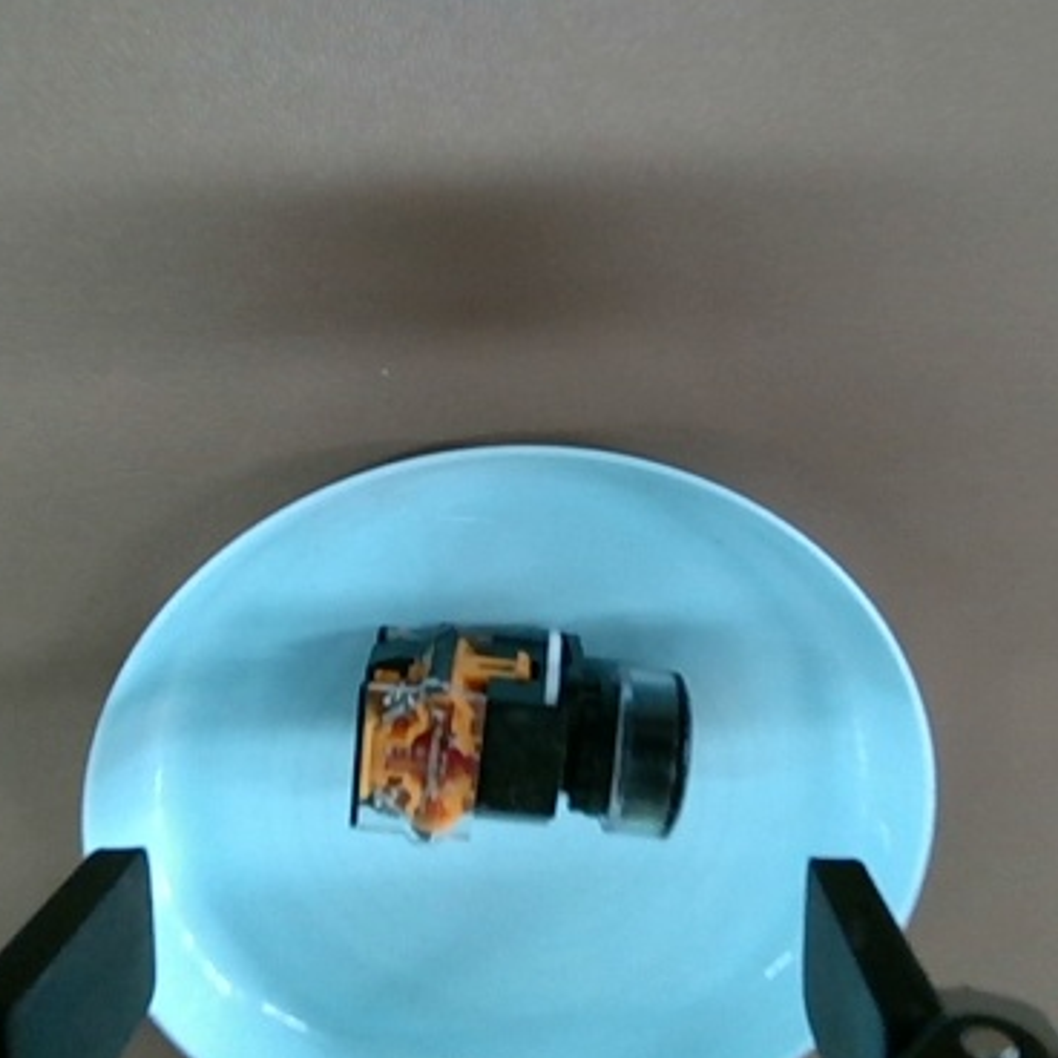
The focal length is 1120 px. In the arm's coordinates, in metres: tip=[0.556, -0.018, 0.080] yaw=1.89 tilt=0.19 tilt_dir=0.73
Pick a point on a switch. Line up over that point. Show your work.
Switch: pixel (513, 734)
Where the gripper would land: (481, 702)
Offset right in the picture ≈ 0.006 m
Offset up in the picture ≈ -0.006 m
Picture right, in the arm's axes = (cos(yaw), sin(yaw)) = (cos(1.89), sin(1.89)) = (-0.314, 0.949)
Picture up, in the arm's axes = (-sin(yaw), cos(yaw)) = (-0.949, -0.314)
Move = offset right × picture right + offset up × picture up = 0.006 × (-0.314, 0.949) + (-0.006) × (-0.949, -0.314) = (0.004, 0.008) m
New position = tip + move = (0.556, -0.018) + (0.004, 0.008) = (0.560, -0.010) m
Length of the move = √(0.004² + 0.008²) = 0.009 m
Lined up already (within 0.02 m)? 0.009 < 0.02, so yes
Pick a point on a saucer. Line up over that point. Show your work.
Saucer: pixel (786, 619)
Where the gripper would land: (481, 702)
Offset right in the picture ≈ 0.067 m
Offset up in the picture ≈ 0.003 m
Picture right, in the arm's axes = (cos(yaw), sin(yaw)) = (cos(1.89), sin(1.89)) = (-0.314, 0.949)
Picture up, in the arm's axes = (-sin(yaw), cos(yaw)) = (-0.949, -0.314)
Move = offset right × picture right + offset up × picture up = 0.067 × (-0.314, 0.949) + 0.003 × (-0.949, -0.314) = (-0.024, 0.063) m
New position = tip + move = (0.556, -0.018) + (-0.024, 0.063) = (0.532, 0.045) m
Length of the move = √((-0.024)² + 0.063²) = 0.067 m
Lined up already (within 0.02 m)? 0.067 ≥ 0.02, so no
